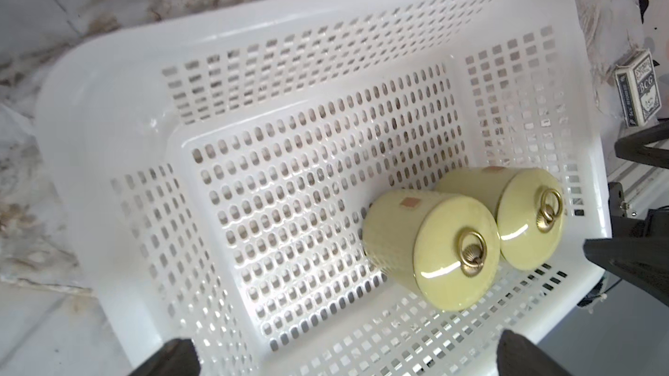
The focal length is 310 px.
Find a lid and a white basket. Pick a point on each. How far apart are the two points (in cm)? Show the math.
Lid: pixel (532, 204), depth ≈ 25.1 cm
White basket: pixel (229, 129), depth ≈ 23.8 cm
Difference in the image plane ≈ 24.2 cm
Depth difference = 25.1 − 23.8 = 1.3 cm
Distance = √(difference in the image plane² + depth difference²) = √(24.2² + 1.3²) = 24.2 cm
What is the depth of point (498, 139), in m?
0.325
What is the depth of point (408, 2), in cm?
18.9
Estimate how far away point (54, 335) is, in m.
0.205
